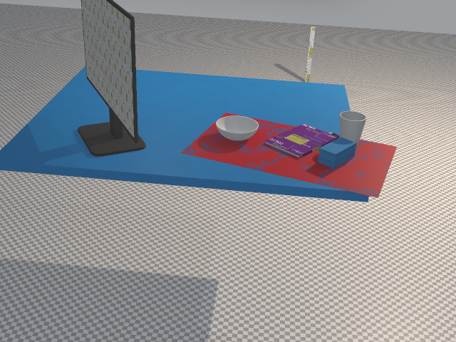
**Which is further into the scene, the spot at column 236, row 95 or the block at column 337, row 152? Use a full sentence.**
Of the spot at column 236, row 95 and the block at column 337, row 152, the one with the larger depth is the spot at column 236, row 95.

**Q: distance between the book at column 301, row 140 and the cup at column 352, row 125, in cm? Use a full sentence.**
As the crow flies, the book at column 301, row 140 to the cup at column 352, row 125 is 17 centimeters.

**Which would the camera see as farther away: the spot at column 153, row 21 or the cup at column 352, row 125? Use a full sentence.**
Of the spot at column 153, row 21 and the cup at column 352, row 125, the one sitting further away is the spot at column 153, row 21.

**distance from camera to the book at column 301, row 140, in cm? Use a full sentence.**
In camera coordinates, the book at column 301, row 140 has a depth of 188 centimeters.

**The bowl at column 236, row 127 — depth, in cm? Use a full sentence.**
The camera is separated from the bowl at column 236, row 127 by 194 centimeters.

**Depth reading at the spot at column 317, row 102, in cm? Use a full sentence.**
The camera is separated from the spot at column 317, row 102 by 221 centimeters.

**How much greater is the camera distance to the spot at column 400, row 203 than to the spot at column 287, row 148, in cm? Use a full sentence.**
The depth gap between the spot at column 287, row 148 and the farther spot at column 400, row 203 is 112 centimeters.

